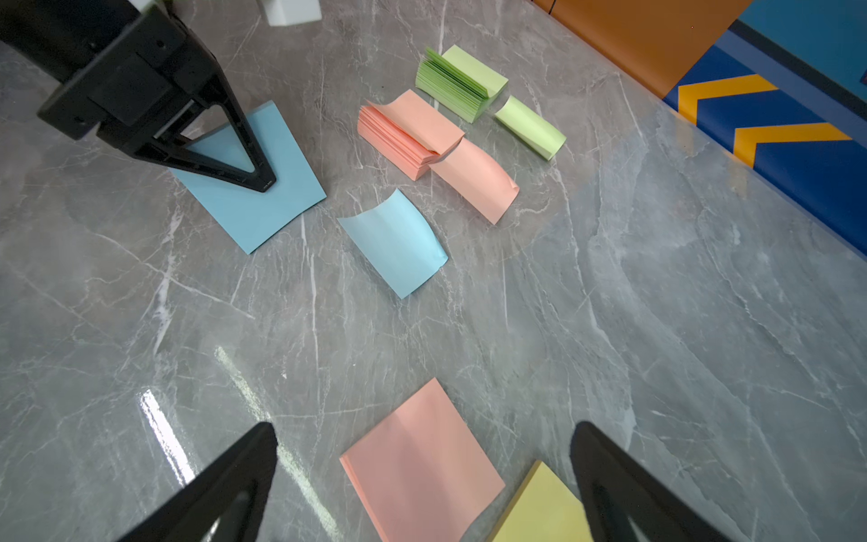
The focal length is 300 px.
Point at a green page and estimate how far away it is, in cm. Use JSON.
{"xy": [532, 126], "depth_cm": 31.3}
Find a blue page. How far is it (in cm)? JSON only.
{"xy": [394, 242], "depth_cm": 25.5}
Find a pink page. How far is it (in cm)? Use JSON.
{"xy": [476, 180], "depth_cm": 29.6}
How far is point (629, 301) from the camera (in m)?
0.267
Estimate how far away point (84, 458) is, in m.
0.179
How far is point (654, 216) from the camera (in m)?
0.309
